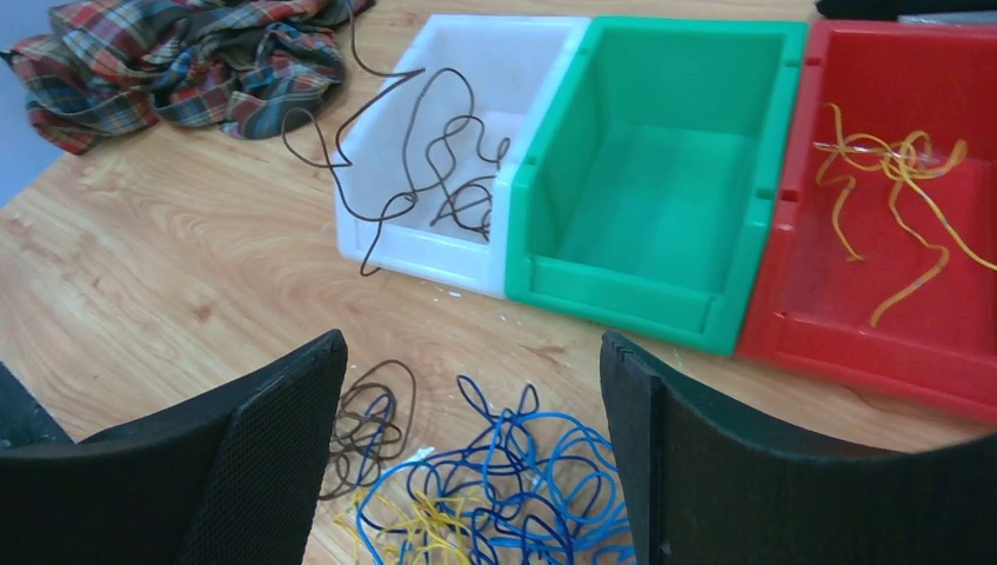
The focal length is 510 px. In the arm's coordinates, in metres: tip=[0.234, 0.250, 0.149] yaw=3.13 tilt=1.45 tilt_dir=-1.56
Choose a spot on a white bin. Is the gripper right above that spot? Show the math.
White bin: pixel (510, 52)
Spot straight below the gripper: (546, 462)
Error right in the picture: about 0.000 m
Error up in the picture: about 0.260 m
Picture right, in the arm's axes = (cos(yaw), sin(yaw)) = (cos(3.13), sin(3.13)) = (-1.000, 0.012)
Picture up, in the arm's axes = (-sin(yaw), cos(yaw)) = (-0.012, -1.000)
Move = error right * picture right + error up * picture up = 0.000 * (-1.000, 0.012) + 0.260 * (-0.012, -1.000) = (-0.003, -0.260) m
Target = tip + move = (0.234, 0.250) + (-0.003, -0.260) = (0.231, -0.010) m
Distance to move = sqrt((-0.003)^2 + (-0.260)^2) = 0.260 m
Lined up (within 0.02 m)? 0.260 >= 0.02, so no
